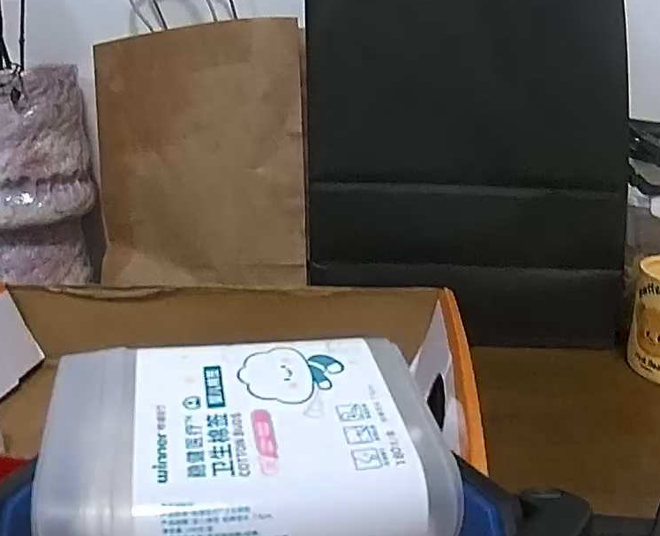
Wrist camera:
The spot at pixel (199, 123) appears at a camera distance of 0.559 m.
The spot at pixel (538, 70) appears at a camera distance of 0.465 m.
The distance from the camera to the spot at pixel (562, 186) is 0.483 m.
